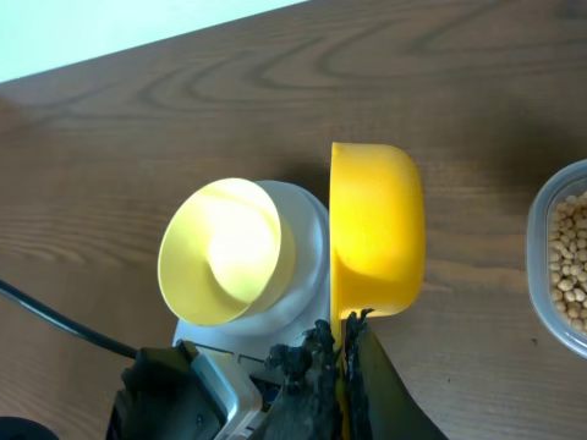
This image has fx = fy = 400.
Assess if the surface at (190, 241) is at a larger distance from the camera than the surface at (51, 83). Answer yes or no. no
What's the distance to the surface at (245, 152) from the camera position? 457 millimetres
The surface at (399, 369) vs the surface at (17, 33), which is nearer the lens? the surface at (399, 369)
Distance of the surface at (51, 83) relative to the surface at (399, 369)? 772 millimetres
